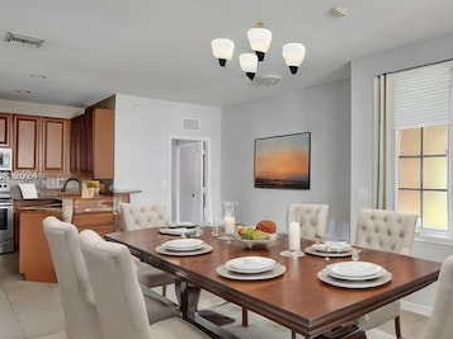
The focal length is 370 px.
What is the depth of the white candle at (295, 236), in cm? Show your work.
Edges: (294, 221), (294, 251)
Real size ≈ 17.8 cm
Size in pixels = 251 − 221 = 30 px
Depth = focal length × real size ÷ size in pixels = 370 × 17.8 ÷ 30 = 219.5 cm
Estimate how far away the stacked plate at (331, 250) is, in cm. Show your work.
Edges: (304, 249), (353, 249)
Real size ≈ 29.8 cm
Size in pixels = 353 − 304 = 49 px
Depth = focal length × real size ÷ size in pixels = 370 × 29.8 ÷ 49 = 225.0 cm
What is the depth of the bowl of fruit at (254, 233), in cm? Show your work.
Edges: (236, 238), (277, 229)
Real size ≈ 26.5 cm
Size in pixels = √((277 − 236)² + (238 − 229)²) = 42 px
Depth = focal length × real size ÷ size in pixels = 370 × 26.5 ÷ 42 = 233.5 cm
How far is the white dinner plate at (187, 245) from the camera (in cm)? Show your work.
Edges: (162, 245), (206, 245)
Real size ≈ 27.9 cm
Size in pixels = 206 − 162 = 44 px
Depth = focal length × real size ÷ size in pixels = 370 × 27.9 ÷ 44 = 234.6 cm
